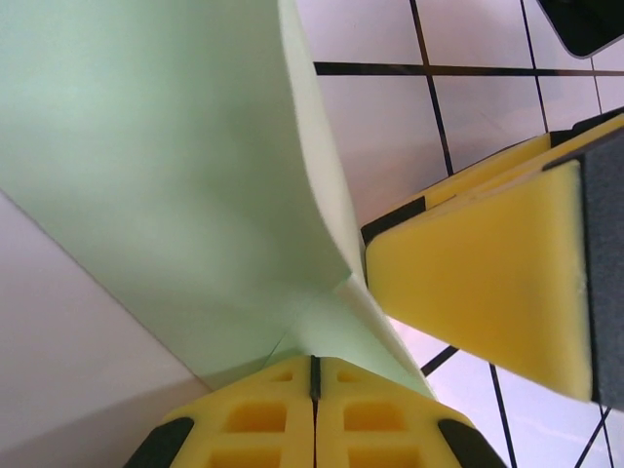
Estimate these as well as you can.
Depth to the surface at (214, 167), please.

8.4 centimetres

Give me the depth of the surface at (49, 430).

6.6 centimetres

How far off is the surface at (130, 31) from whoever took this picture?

7.5 centimetres

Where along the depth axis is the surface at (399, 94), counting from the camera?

13.1 centimetres

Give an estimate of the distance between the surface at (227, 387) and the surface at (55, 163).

5.2 centimetres

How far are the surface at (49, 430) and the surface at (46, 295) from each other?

2.3 centimetres

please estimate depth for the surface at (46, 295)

6.7 centimetres

